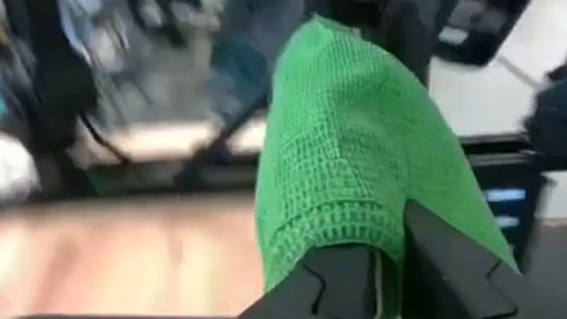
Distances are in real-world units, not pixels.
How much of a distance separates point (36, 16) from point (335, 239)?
1.625 feet

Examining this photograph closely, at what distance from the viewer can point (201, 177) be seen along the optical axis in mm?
592

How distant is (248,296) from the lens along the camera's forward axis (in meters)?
0.469

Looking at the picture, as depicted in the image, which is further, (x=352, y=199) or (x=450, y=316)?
(x=352, y=199)

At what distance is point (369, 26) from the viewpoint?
0.752 ft

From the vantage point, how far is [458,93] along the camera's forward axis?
281.6cm

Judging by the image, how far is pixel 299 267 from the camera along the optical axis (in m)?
0.074

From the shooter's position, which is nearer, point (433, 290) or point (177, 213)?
point (433, 290)

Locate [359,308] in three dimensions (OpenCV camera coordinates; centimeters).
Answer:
(1.0, 1.9, 6.2)

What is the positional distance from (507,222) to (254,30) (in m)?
0.538

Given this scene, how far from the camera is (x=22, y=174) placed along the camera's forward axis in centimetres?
62.8

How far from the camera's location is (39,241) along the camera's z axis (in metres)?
0.556

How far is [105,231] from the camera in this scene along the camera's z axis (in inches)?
22.12

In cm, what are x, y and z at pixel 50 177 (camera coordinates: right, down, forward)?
(-26.1, 2.0, 58.9)

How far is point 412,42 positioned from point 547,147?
1.589 feet

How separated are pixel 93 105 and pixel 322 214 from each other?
1.738ft

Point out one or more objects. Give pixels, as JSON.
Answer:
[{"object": "cloth", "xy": [352, 157]}]

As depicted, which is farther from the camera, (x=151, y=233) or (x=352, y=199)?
(x=151, y=233)
